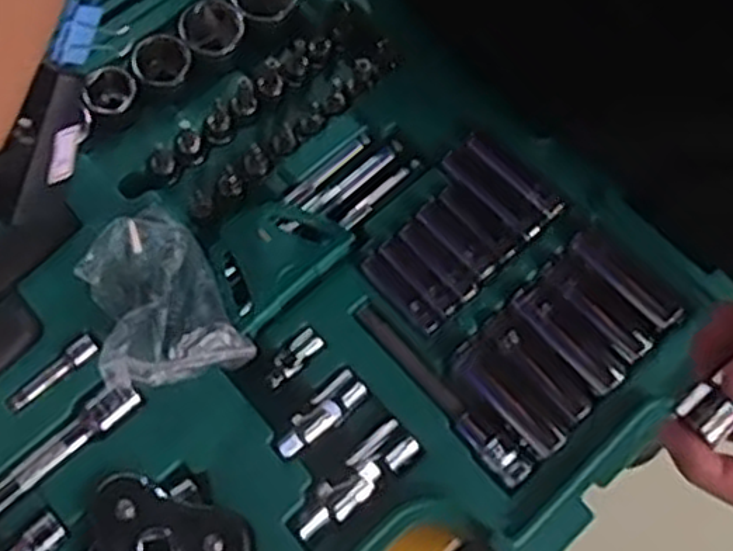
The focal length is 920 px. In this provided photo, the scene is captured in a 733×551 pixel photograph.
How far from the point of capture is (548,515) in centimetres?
46.4

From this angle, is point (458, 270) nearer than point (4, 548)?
No

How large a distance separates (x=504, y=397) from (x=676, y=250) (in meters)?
0.124

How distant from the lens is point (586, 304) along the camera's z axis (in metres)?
0.515

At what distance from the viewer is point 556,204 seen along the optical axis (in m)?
0.519

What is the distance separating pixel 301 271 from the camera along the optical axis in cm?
49.0

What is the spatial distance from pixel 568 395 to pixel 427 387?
70 millimetres

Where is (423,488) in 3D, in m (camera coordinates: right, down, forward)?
(0.025, 0.099, 0.461)

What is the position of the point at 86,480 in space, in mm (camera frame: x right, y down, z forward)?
(-135, 98, 448)

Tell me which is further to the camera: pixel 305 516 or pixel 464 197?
pixel 464 197

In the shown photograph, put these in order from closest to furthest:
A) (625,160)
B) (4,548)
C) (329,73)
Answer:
(4,548) → (625,160) → (329,73)

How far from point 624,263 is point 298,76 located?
216mm

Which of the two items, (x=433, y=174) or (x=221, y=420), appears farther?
(x=433, y=174)

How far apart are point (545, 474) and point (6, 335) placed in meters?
0.276

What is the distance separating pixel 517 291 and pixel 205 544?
20.3 centimetres

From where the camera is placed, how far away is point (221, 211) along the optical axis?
0.526 m

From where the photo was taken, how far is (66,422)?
0.457m

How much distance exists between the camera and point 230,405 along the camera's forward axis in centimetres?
46.8

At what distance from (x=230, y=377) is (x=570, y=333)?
0.179m

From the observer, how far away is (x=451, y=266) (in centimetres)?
50.2

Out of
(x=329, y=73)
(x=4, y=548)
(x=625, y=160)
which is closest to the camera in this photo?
(x=4, y=548)

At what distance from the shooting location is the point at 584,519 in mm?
474

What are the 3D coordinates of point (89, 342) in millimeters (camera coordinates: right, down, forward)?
(-143, 34, 471)
